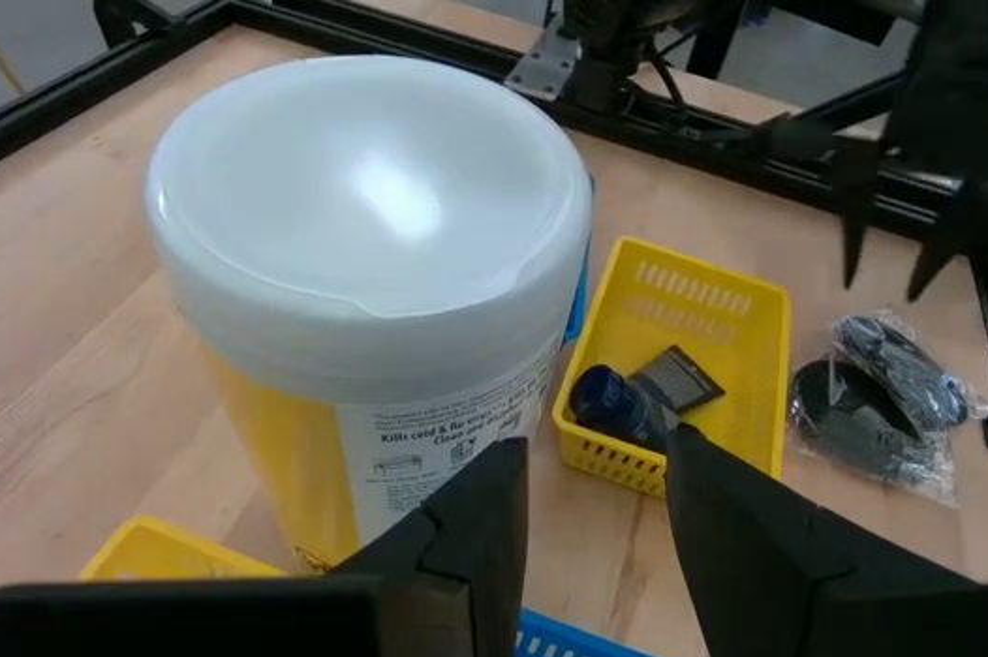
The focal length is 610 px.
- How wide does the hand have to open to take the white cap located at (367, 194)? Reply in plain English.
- Best guess: 9.4 cm.
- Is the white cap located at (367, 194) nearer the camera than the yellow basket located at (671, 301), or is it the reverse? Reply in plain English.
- The white cap is nearer the lens.
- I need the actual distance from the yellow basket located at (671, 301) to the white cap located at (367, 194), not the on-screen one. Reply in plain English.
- Approximately 28.8 cm.
